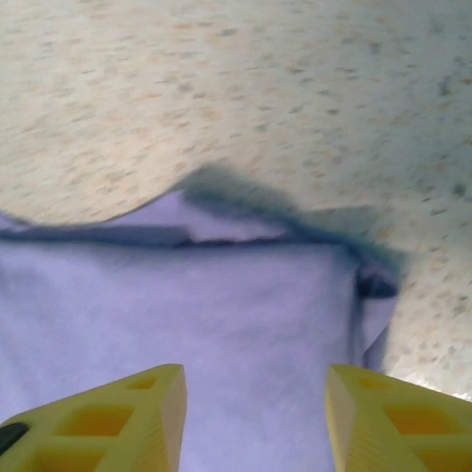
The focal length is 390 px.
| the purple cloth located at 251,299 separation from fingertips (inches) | 2.6 |
